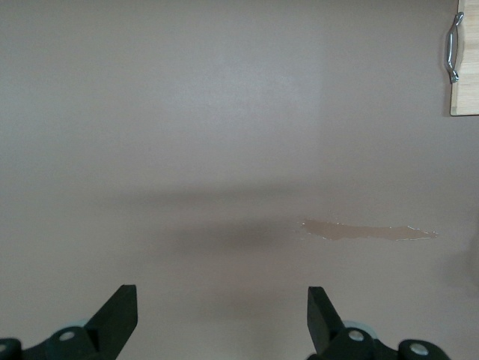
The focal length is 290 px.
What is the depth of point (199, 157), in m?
0.545
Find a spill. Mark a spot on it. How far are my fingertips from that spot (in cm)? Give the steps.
Where the fingertips would meet: pixel (223, 293), depth ≈ 16.4 cm
Spill: pixel (330, 230), depth ≈ 58.0 cm
Forward = object depth - fingertip depth = 58.0 - 16.4 = 41.6 cm
Right of the fingertips ≈ 18.8 cm
Down from the fingertips ≈ 3.2 cm
Distance = sqrt(forward^2 + right^2 + down^2) = sqrt(41.6^2 + 18.8^2 + 3.2^2) = 45.8 cm
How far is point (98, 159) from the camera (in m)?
0.539
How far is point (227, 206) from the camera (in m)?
0.564
